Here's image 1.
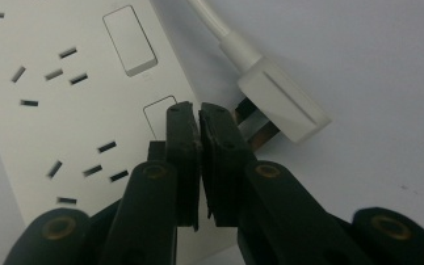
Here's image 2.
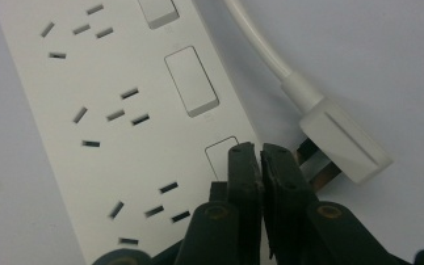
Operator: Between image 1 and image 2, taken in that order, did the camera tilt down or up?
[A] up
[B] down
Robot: A
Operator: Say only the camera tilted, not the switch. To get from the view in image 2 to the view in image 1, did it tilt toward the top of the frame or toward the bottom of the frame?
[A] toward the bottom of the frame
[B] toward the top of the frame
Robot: A
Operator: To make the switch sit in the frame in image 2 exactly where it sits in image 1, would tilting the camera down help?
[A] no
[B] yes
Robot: B
